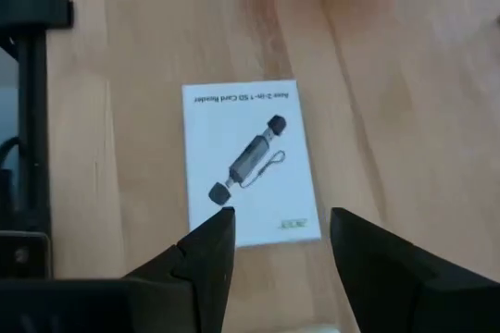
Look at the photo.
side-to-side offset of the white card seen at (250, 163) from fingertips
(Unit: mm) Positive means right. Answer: -12
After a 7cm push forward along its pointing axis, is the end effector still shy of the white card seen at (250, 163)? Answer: yes
